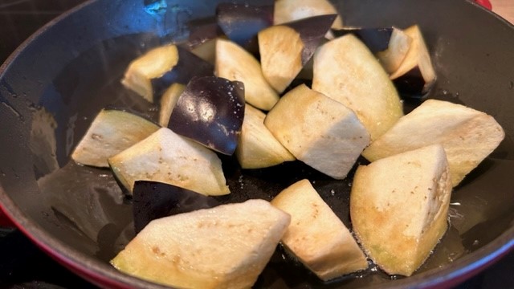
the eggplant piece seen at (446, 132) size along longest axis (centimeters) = 5.8
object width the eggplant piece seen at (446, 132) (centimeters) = 3.4
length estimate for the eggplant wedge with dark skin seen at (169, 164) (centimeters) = 4.6
